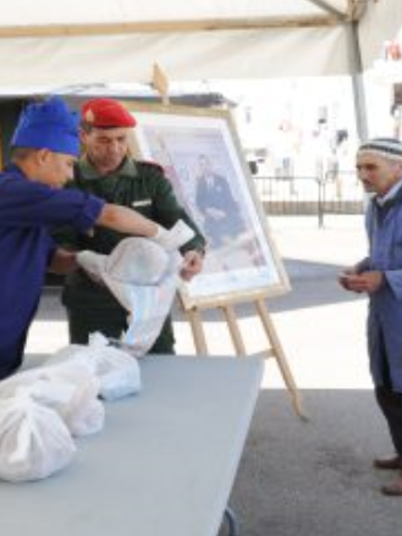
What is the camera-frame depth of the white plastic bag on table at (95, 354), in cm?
232.6
